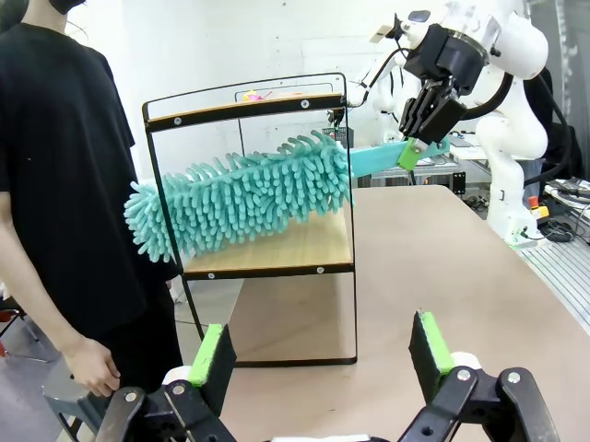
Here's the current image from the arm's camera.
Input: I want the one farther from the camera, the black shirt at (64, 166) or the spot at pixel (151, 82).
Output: the spot at pixel (151, 82)
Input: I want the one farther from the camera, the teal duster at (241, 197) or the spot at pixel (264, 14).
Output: the spot at pixel (264, 14)
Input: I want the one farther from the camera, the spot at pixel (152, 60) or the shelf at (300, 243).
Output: the spot at pixel (152, 60)
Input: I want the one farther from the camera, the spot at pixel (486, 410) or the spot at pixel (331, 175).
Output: the spot at pixel (331, 175)
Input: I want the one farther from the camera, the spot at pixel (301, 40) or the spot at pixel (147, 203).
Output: the spot at pixel (301, 40)
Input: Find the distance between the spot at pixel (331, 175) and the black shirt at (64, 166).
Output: 0.42 m
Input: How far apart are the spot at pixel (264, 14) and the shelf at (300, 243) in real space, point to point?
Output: 3.48 m
